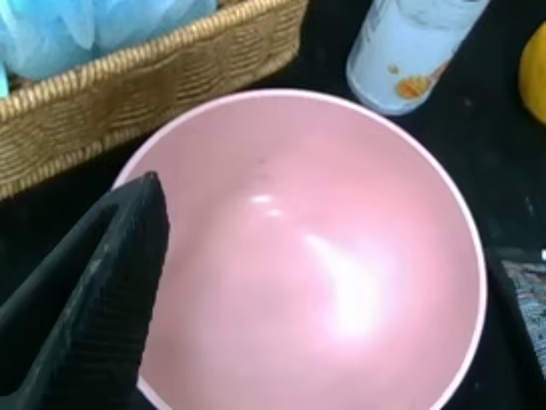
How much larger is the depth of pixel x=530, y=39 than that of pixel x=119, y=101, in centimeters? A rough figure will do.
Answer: 11cm.
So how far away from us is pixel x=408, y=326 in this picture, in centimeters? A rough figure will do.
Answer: 28cm.
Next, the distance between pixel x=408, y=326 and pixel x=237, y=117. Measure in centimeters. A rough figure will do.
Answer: 12cm.
